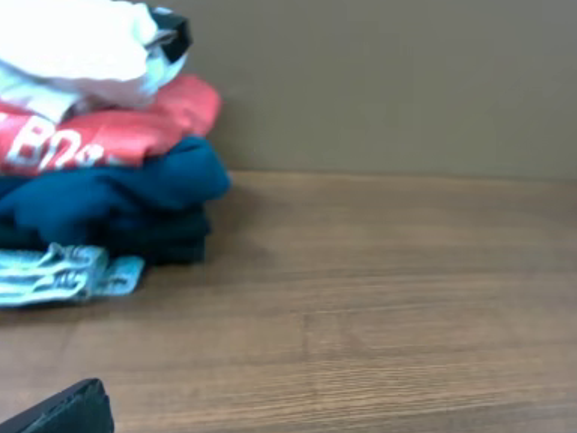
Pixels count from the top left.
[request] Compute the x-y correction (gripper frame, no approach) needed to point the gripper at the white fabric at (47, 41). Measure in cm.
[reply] left: 20.7 and up: 4.4
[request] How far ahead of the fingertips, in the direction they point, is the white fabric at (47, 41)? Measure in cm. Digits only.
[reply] 27.9
